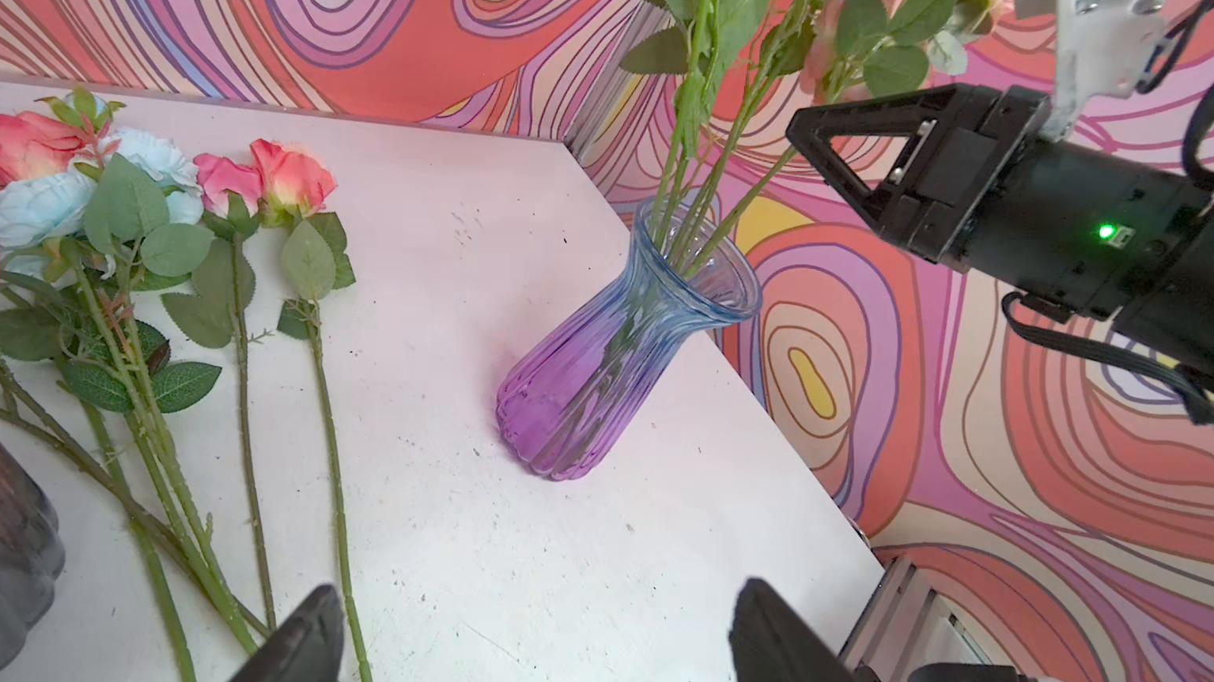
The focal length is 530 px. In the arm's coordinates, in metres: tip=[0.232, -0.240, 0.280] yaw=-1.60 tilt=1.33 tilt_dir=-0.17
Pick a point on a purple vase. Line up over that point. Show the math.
Purple vase: at (573, 390)
Spot straight below the gripper: below the picture
Offset right in the picture ≈ 0.133 m
Offset up in the picture ≈ 0.222 m
Picture right, in the arm's axes = (cos(yaw), sin(yaw)) = (cos(-1.60), sin(-1.60)) = (-0.029, -1.000)
Picture up, in the arm's axes = (-sin(yaw), cos(yaw)) = (1.000, -0.029)
Move = offset right × picture right + offset up × picture up = 0.133 × (-0.029, -1.000) + 0.222 × (1.000, -0.029) = (0.218, -0.139) m
Goal = tip + move = (0.232, -0.240) + (0.218, -0.139) = (0.450, -0.379) m
Distance to move = √(0.218² + (-0.139)²) = 0.259 m
Already lined up (within 0.02 m)? 0.259 ≥ 0.02, so no
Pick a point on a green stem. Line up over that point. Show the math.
Green stem: at (315, 341)
Spot straight below the gripper: below the picture
Offset right in the picture ≈ -0.049 m
Offset up in the picture ≈ 0.261 m
Picture right, in the arm's axes = (cos(yaw), sin(yaw)) = (cos(-1.60), sin(-1.60)) = (-0.029, -1.000)
Picture up, in the arm's axes = (-sin(yaw), cos(yaw)) = (1.000, -0.029)
Move = offset right × picture right + offset up × picture up = -0.049 × (-0.029, -1.000) + 0.261 × (1.000, -0.029) = (0.262, 0.041) m
Goal = tip + move = (0.232, -0.240) + (0.262, 0.041) = (0.494, -0.199) m
Distance to move = √(0.262² + 0.041²) = 0.265 m
Already lined up (within 0.02 m)? 0.265 ≥ 0.02, so no
